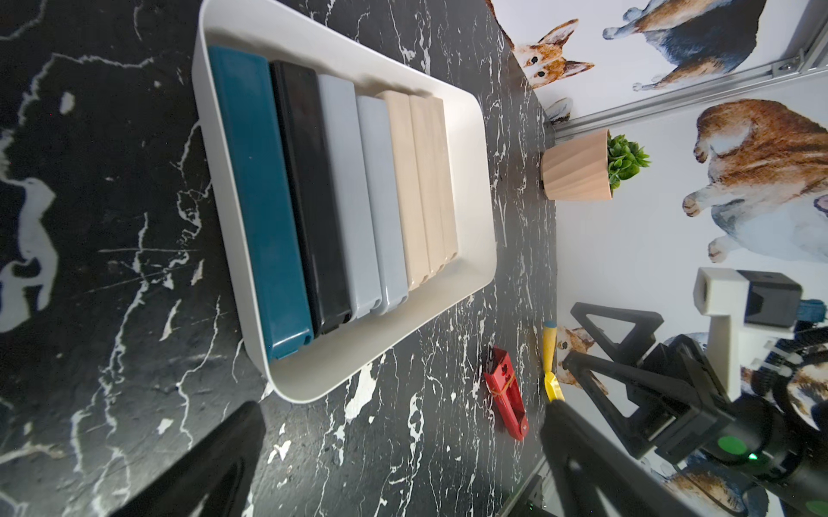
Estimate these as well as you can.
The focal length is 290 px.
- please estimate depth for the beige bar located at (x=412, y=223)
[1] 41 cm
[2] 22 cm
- [2]
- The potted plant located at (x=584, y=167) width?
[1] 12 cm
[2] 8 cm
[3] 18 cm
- [1]
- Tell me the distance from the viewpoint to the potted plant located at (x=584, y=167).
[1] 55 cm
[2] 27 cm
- [1]
